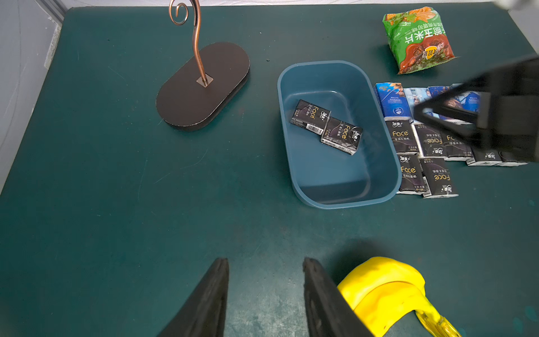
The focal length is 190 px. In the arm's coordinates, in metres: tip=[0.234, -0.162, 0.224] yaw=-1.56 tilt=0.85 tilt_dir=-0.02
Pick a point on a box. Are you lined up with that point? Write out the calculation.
Box: at (311, 116)
Going straight down, the gripper lands at: (262, 252)
Offset right in the picture ≈ 0.088 m
Offset up in the picture ≈ 0.216 m
Picture right, in the arm's axes = (cos(yaw), sin(yaw)) = (cos(-1.56), sin(-1.56)) = (0.011, -1.000)
Picture up, in the arm's axes = (-sin(yaw), cos(yaw)) = (1.000, 0.011)
Move = offset right × picture right + offset up × picture up = 0.088 × (0.011, -1.000) + 0.216 × (1.000, 0.011) = (0.217, -0.086) m
Target = tip + move = (0.234, -0.162) + (0.217, -0.086) = (0.451, -0.248) m
Length of the move = √(0.217² + (-0.086)²) = 0.233 m
Lined up (within 0.02 m)? 0.233 ≥ 0.02, so no
